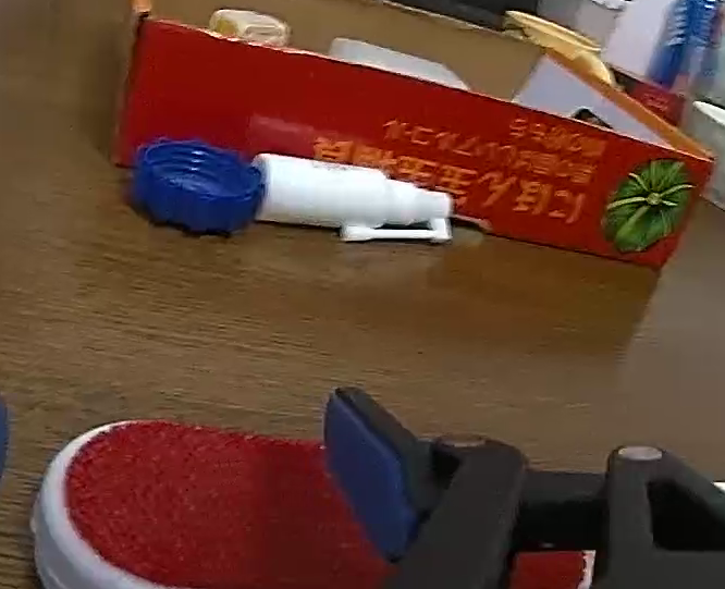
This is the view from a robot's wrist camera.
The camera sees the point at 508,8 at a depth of 30.8 inches.
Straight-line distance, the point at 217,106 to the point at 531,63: 14.0 inches.
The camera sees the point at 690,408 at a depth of 13.2 inches.
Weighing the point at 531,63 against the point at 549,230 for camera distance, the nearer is the point at 549,230.
